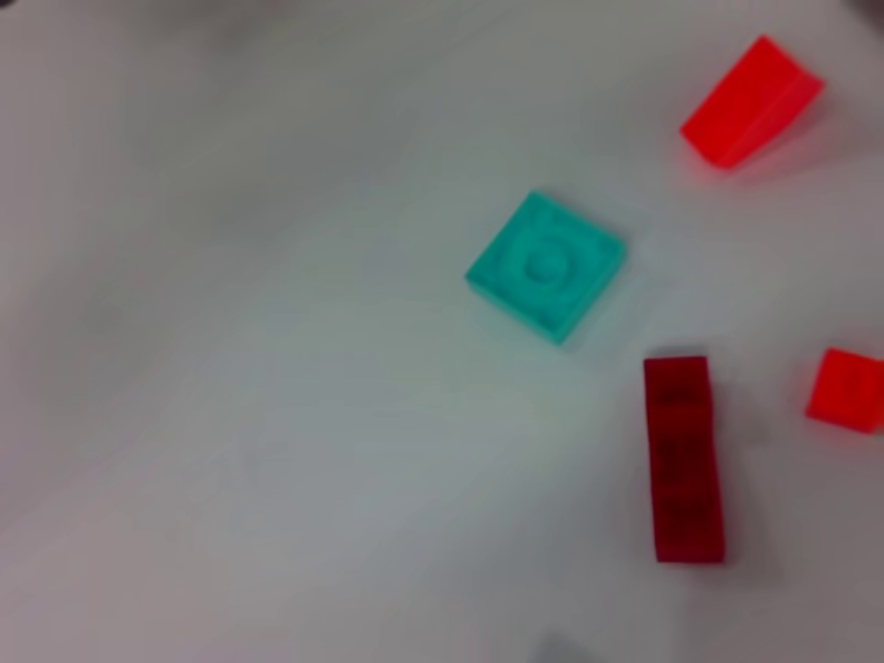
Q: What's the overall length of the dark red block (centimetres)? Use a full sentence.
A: The estimated length of the dark red block is 5.0 cm.
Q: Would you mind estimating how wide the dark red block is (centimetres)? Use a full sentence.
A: Measured across, the dark red block comes to 1.6 cm.
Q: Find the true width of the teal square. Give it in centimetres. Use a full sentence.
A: Edge to edge, the teal square spans 3.4 cm.
